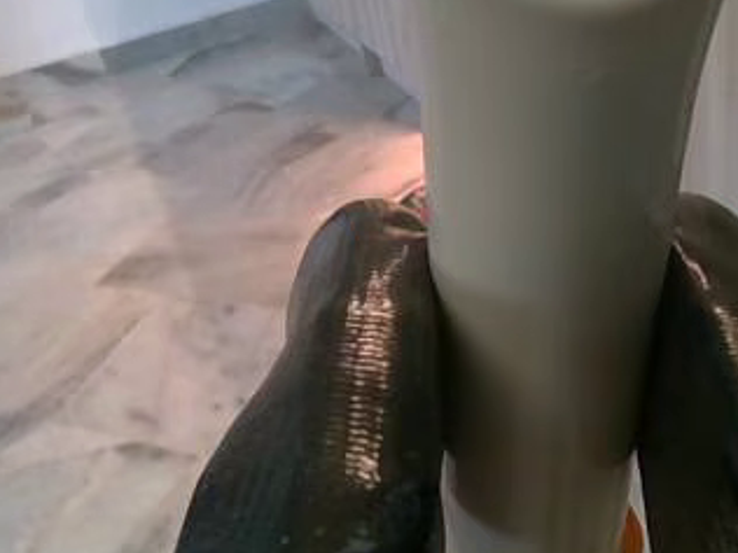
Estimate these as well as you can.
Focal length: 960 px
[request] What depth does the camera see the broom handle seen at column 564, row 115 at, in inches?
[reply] 2.5 in
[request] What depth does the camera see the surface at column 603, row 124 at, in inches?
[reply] 2.5 in
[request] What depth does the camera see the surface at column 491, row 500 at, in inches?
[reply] 3.6 in
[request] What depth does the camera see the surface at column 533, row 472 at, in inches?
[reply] 3.4 in
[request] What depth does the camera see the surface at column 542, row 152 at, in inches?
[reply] 2.6 in
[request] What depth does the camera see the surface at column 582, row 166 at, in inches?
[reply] 2.6 in
